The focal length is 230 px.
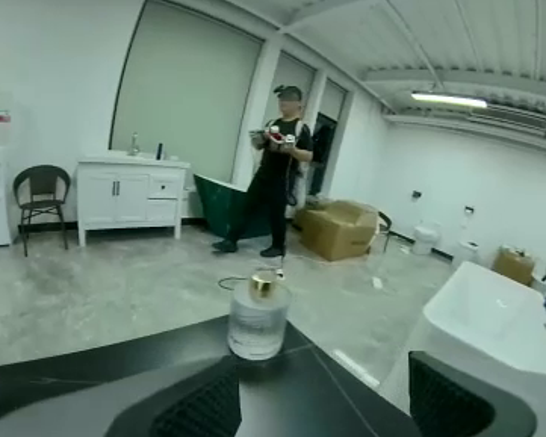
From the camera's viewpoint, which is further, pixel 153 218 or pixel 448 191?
pixel 448 191

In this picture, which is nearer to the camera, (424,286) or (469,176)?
(424,286)

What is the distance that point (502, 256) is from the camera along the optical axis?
2.385 m

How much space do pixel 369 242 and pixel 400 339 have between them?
176.4 cm

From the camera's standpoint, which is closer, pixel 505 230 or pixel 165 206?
pixel 165 206

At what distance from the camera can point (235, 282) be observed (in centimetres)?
187.6

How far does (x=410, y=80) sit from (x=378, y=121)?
1.631m

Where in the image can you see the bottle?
(257, 319)

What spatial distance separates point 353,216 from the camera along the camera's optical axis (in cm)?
280.1

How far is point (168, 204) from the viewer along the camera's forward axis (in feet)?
7.702

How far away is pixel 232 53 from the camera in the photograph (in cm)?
277.2

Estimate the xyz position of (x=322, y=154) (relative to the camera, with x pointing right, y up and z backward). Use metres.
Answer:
(0.920, 1.237, -4.295)

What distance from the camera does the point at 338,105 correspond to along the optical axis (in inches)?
159.78

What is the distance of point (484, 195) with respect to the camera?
312.8 cm

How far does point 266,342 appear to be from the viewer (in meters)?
0.261

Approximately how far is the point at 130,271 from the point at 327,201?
2564 millimetres

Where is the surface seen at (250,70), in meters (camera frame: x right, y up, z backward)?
(-0.382, 2.035, -2.993)

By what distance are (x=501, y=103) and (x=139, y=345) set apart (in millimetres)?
4791
